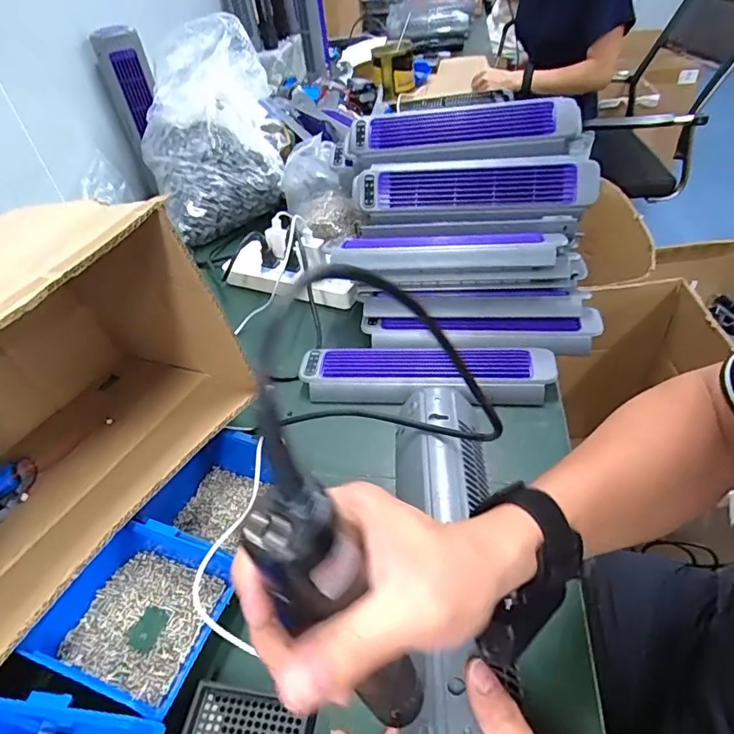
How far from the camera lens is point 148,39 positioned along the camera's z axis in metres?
1.959

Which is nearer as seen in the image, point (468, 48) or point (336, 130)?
point (336, 130)

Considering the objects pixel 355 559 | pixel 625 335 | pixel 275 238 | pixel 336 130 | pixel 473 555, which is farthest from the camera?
pixel 625 335

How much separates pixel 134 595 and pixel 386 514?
1.035 ft

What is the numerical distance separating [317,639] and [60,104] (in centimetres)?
247.5

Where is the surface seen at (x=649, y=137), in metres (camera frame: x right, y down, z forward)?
(0.883, -0.718, 1.563)

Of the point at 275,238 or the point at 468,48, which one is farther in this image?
the point at 468,48

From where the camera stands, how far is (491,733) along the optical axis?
11.06 inches

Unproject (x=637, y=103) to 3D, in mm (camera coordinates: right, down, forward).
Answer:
(1158, -1128, 2140)

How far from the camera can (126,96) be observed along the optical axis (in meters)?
0.990

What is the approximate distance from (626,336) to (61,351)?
1147 millimetres

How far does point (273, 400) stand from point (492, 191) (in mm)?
395

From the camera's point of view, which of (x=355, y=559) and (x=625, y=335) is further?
(x=625, y=335)

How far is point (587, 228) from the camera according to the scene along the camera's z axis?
146.7 cm

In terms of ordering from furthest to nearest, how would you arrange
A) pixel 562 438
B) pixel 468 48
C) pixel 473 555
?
pixel 468 48, pixel 562 438, pixel 473 555

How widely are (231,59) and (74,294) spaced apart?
1.709 ft

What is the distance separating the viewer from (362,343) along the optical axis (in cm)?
73.7

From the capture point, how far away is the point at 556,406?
0.567 m

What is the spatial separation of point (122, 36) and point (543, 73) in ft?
3.458

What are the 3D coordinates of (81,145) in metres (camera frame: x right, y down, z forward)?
(-1.210, -0.938, 2.119)

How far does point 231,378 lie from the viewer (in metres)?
0.544

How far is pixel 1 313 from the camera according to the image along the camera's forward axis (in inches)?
13.13

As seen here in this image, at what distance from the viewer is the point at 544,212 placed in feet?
2.120
